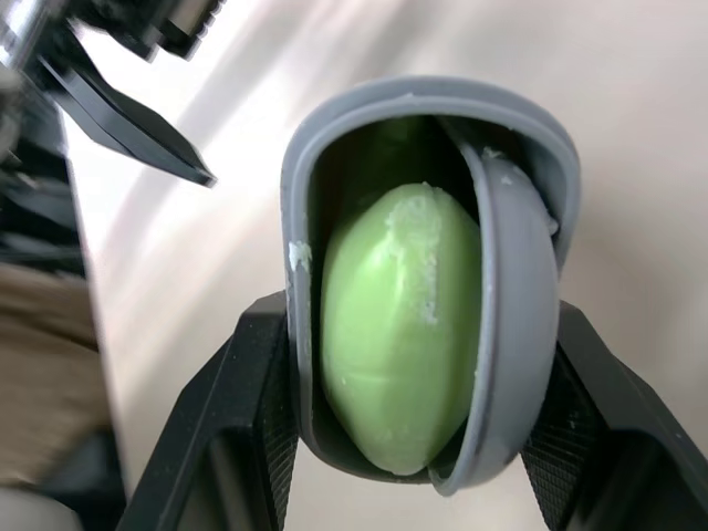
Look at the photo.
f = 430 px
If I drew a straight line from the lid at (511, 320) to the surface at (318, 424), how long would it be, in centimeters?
approx. 3.7 centimeters
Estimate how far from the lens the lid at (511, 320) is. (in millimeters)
approx. 54 millimeters
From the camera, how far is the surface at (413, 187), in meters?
approx. 0.060 meters
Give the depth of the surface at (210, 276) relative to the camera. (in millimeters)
approx. 234 millimeters
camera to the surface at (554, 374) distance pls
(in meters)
approx. 0.065 meters
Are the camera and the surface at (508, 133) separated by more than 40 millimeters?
yes
